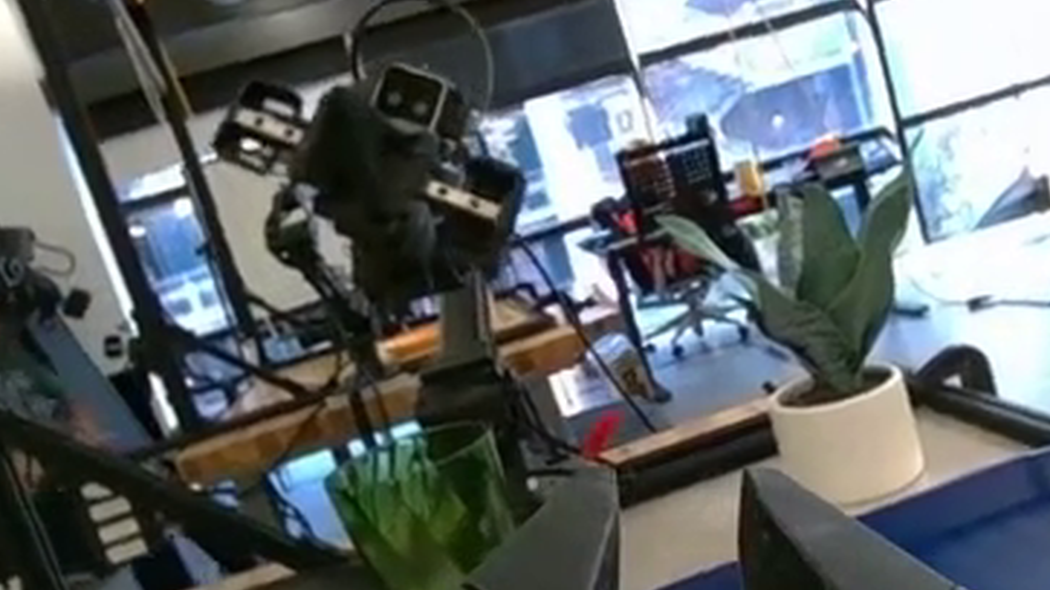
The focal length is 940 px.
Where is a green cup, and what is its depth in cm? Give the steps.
Location: (417, 496)
Endpoints: (359, 553), (504, 486)
Apparent size = √((504 − 359)² + (553 − 486)²) = 160 px
Actual size ≈ 8.3 cm
Distance from the camera = focal length × actual size / apparent size = 940 × 8.3 / 160 = 48.8 cm
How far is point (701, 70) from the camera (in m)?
4.86
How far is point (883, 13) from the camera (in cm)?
482.7
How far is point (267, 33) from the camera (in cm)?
460.9
